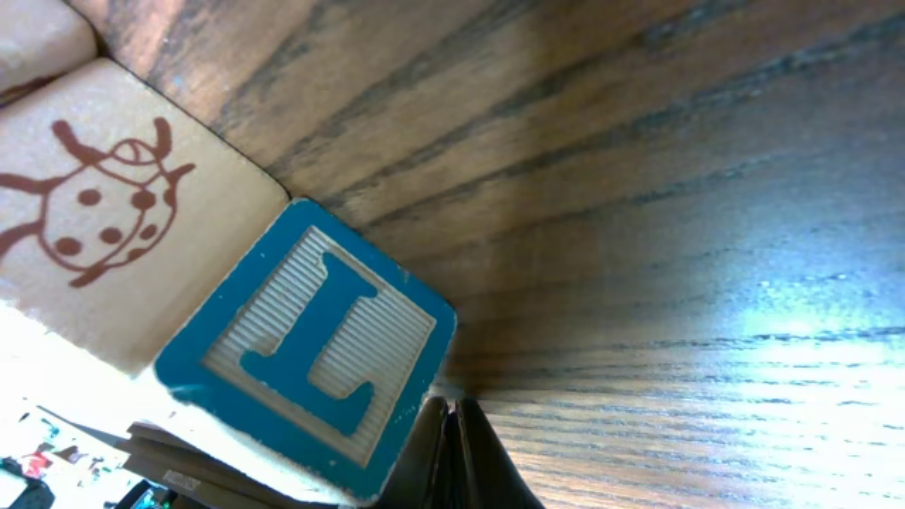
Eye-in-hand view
Q: I'm about to grab the teal-lettered block at (306, 352). How wide is it?
A: 29 mm
Q: What's the camera's distance to the teal-lettered block at (306, 352)?
A: 56 mm
